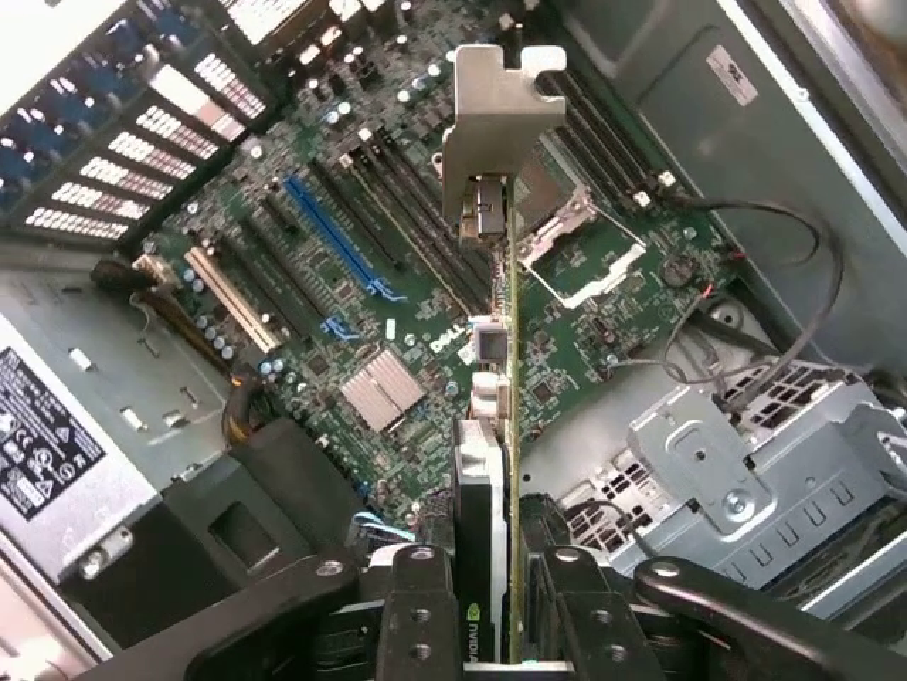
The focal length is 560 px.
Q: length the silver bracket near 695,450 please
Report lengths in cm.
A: I'd say 8.6 cm.
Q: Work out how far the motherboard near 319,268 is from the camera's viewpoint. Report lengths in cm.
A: Around 38.6 cm.
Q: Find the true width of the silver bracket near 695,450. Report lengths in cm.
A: My estimate is 5.1 cm.
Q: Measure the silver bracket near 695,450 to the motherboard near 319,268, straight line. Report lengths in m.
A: Straight line: 0.265 m.
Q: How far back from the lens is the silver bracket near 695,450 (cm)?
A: It's 31.2 cm away.
